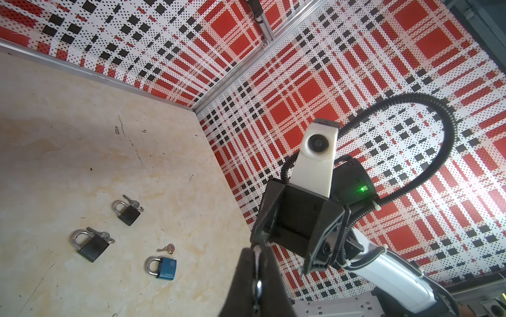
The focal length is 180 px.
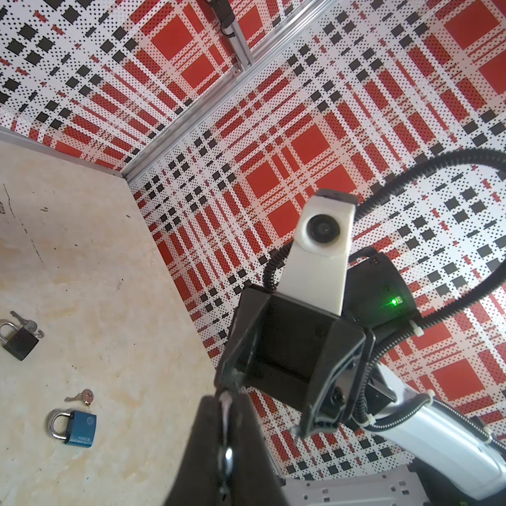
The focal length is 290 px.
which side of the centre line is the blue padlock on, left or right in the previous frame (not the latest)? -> left
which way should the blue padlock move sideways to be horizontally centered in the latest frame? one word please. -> right
